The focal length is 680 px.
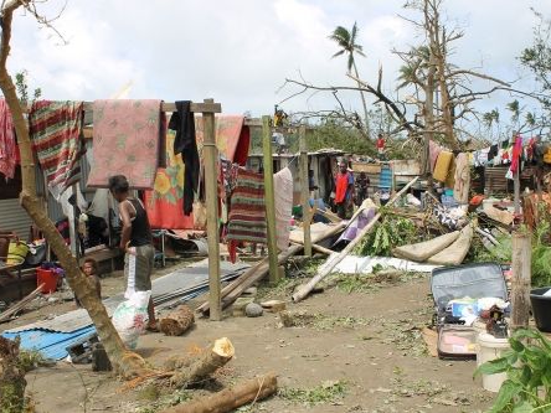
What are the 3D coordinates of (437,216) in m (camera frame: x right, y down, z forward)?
(2.89, 0.18, 12.22)

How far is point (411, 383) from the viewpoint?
5.38 metres

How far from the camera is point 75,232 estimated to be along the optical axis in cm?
1001

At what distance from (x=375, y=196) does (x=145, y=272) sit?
39.7 ft

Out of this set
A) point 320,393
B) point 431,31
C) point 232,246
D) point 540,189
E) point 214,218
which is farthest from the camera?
point 431,31

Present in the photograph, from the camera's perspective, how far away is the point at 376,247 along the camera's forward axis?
11.2 m

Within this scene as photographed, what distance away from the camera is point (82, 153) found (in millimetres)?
8403

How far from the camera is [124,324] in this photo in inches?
242

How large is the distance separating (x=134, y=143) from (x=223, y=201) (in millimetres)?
1943

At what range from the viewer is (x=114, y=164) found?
308 inches

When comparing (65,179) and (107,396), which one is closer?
(107,396)

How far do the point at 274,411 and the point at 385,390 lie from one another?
94 centimetres

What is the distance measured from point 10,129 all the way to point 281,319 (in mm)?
4012

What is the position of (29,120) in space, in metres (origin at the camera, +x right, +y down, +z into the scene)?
(-2.96, -1.03, 8.21)

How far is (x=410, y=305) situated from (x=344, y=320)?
972mm

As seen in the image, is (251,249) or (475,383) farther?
(251,249)

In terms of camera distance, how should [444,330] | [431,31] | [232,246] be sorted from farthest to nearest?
[431,31], [232,246], [444,330]

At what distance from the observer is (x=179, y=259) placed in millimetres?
12906

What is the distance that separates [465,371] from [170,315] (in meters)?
3.23

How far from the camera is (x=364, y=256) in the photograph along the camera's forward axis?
11.2 metres

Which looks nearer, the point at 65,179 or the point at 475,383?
the point at 475,383

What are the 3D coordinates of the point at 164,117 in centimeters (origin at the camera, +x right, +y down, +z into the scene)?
(-126, -102, 778)

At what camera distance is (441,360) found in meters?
5.95
